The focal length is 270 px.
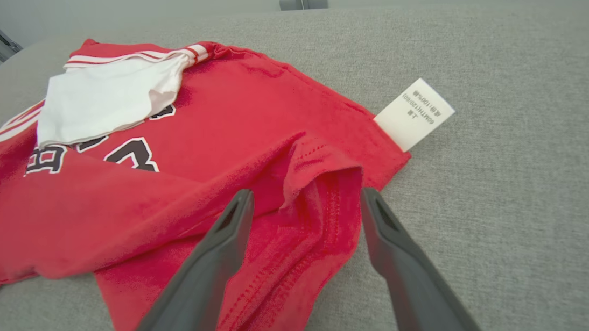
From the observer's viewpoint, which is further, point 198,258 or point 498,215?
point 498,215

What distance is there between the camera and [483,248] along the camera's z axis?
13.0cm

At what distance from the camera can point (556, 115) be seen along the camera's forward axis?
0.161m

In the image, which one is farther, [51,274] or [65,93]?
[65,93]

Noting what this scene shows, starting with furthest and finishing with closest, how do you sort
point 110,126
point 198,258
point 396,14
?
point 396,14 > point 110,126 > point 198,258

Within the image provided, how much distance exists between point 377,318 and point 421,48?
207 millimetres

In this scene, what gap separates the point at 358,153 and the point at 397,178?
0.028 metres

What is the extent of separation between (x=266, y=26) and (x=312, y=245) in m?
0.259

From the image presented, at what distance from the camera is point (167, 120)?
21.7cm

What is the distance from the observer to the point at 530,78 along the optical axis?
181 mm

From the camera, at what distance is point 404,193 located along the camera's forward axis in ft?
0.499

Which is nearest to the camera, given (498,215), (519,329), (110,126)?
(519,329)

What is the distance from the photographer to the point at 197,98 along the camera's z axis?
225 mm

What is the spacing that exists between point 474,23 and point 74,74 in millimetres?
370

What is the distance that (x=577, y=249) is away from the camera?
121mm

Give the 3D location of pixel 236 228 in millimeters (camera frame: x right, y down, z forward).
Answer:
(-19, 21, 87)

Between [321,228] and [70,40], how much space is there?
49.1 centimetres

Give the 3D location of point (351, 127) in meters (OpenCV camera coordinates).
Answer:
(0.035, -0.023, 0.164)

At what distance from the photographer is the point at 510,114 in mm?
168

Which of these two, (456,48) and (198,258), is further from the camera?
(456,48)

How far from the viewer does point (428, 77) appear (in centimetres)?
19.9

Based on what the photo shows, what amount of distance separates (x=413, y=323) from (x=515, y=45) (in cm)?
24.3

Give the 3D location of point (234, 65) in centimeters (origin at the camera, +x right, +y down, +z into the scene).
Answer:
(-5.3, -8.9, 24.0)
